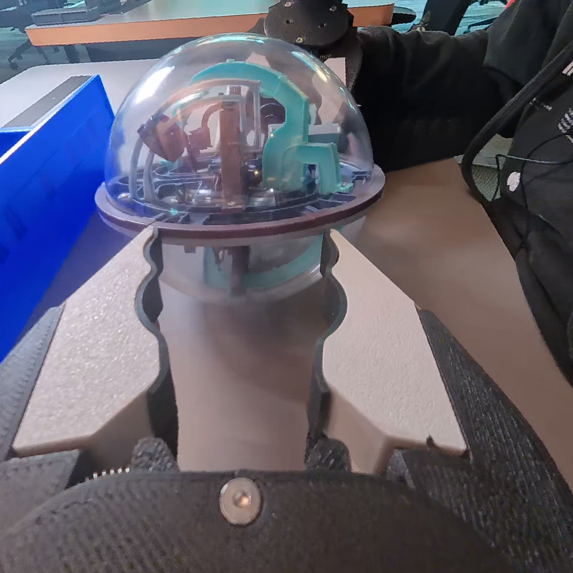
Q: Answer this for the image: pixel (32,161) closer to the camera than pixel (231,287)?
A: No.
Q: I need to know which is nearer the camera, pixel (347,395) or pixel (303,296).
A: Of pixel (303,296) and pixel (347,395), the one nearer the lens is pixel (347,395).
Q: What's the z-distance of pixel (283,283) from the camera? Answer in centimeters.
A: The z-distance from the camera to pixel (283,283) is 16.0 centimetres.
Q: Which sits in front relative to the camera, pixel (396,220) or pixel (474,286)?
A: Of pixel (396,220) and pixel (474,286), the one in front from the camera's view is pixel (474,286).
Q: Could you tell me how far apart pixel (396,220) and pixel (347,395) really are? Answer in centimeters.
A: As the crow flies, pixel (396,220) to pixel (347,395) is 26.9 centimetres.
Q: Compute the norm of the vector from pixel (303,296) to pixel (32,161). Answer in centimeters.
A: Pixel (32,161) lies at a distance from pixel (303,296) of about 21.5 centimetres.
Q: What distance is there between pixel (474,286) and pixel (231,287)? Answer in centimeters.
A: The segment joining pixel (474,286) and pixel (231,287) has a length of 19.1 centimetres.
